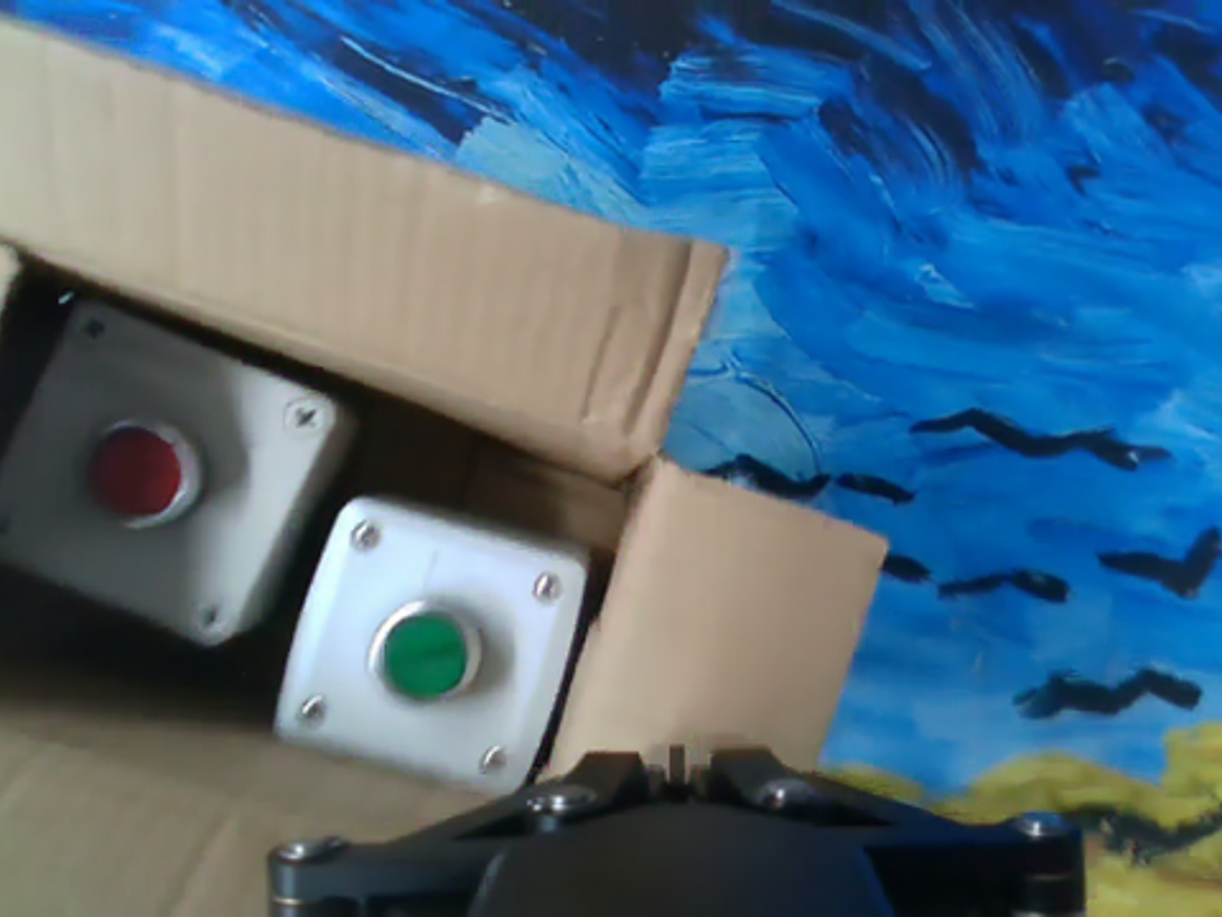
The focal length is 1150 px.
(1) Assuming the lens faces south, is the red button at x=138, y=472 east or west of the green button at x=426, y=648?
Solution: east
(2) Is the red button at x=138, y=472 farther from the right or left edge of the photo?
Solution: right
